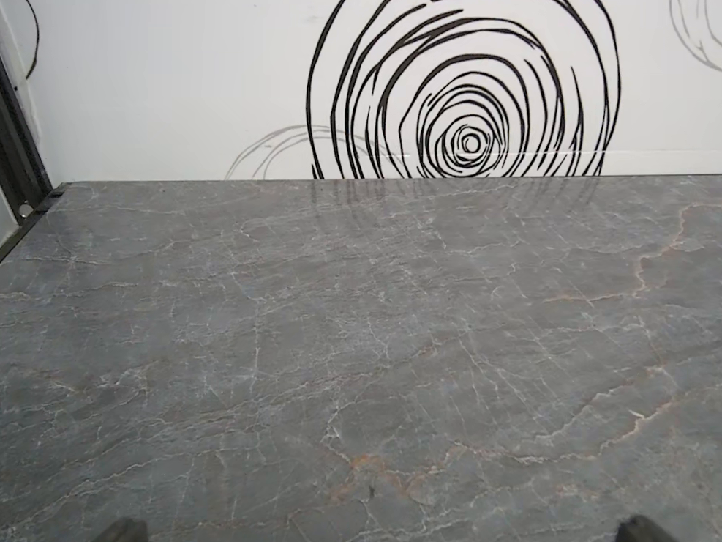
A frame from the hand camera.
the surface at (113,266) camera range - 367 millimetres
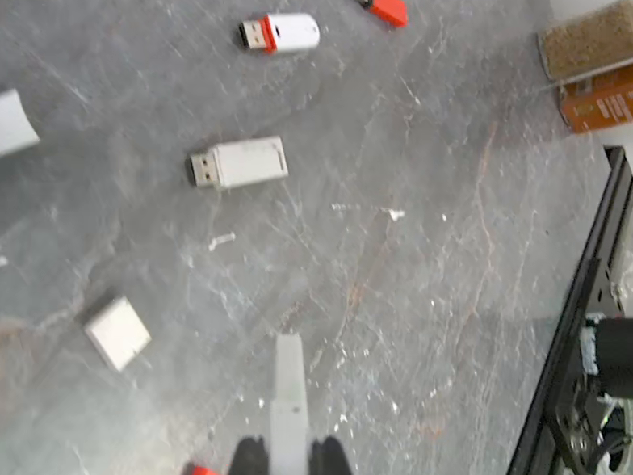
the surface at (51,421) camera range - 186 millimetres
